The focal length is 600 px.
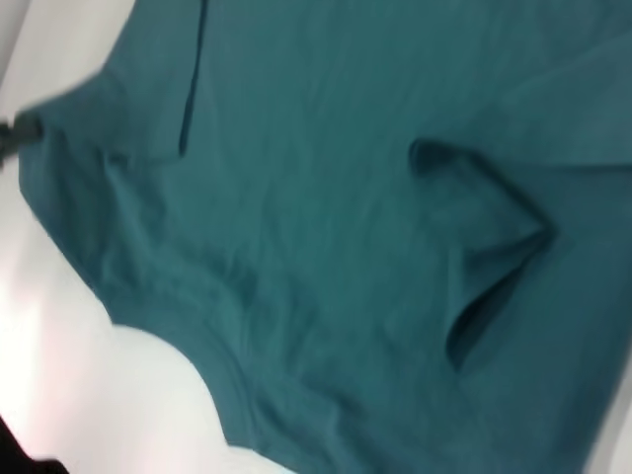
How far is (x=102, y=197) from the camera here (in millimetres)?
501

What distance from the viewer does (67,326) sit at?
0.51 meters

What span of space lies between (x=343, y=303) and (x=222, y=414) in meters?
0.11

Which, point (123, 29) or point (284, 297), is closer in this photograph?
point (284, 297)

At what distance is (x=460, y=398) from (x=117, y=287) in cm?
29.8

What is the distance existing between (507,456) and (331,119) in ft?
0.66

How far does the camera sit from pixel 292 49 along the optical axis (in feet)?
1.26

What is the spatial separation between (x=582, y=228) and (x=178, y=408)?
277mm

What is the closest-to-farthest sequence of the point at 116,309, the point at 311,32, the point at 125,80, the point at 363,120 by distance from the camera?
the point at 363,120, the point at 311,32, the point at 116,309, the point at 125,80

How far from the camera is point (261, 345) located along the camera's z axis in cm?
34.6

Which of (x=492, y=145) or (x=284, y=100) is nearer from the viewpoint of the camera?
(x=492, y=145)

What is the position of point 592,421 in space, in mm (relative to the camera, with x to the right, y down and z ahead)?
(99, 66, 221)

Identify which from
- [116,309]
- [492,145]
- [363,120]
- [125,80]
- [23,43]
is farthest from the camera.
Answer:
[23,43]

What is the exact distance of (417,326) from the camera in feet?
0.91

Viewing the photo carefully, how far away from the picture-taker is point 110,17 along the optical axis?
22.96 inches

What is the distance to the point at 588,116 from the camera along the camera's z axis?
0.24 m

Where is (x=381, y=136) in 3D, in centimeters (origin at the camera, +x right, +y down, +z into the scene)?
(3.2, -5.5, 31.9)

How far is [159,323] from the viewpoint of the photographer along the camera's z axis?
1.375 feet

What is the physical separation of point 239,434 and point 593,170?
0.777ft

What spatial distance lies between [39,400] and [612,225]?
0.47m

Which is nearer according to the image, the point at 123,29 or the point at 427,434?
the point at 427,434

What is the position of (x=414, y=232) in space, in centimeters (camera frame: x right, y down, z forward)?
(4.5, -0.3, 29.0)

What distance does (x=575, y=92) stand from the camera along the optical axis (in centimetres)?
25.3
